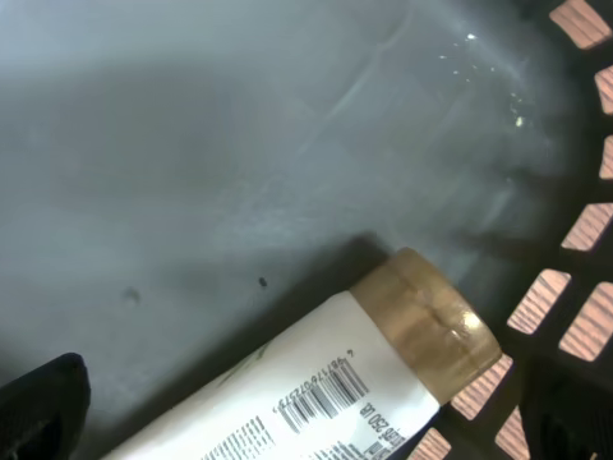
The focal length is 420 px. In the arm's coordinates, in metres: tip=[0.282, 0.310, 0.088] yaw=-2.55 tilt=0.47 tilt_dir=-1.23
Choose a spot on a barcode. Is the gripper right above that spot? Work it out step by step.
Barcode: pixel (336, 389)
Spot straight below the gripper: (279, 341)
Offset right in the picture: about 0.015 m
Offset up in the picture: about -0.011 m
Picture right, in the arm's axes = (cos(yaw), sin(yaw)) = (cos(-2.55), sin(-2.55)) = (-0.830, -0.558)
Picture up, in the arm's axes = (-sin(yaw), cos(yaw)) = (0.558, -0.830)
Move = offset right * picture right + offset up * picture up = 0.015 * (-0.830, -0.558) + (-0.011) * (0.558, -0.830) = (-0.019, 0.001) m
New position = tip + move = (0.282, 0.310) + (-0.019, 0.001) = (0.263, 0.311) m
Length of the move = sqrt((-0.019)^2 + 0.001^2) = 0.019 m
Lined up (within 0.02 m)? 0.019 < 0.02, so yes
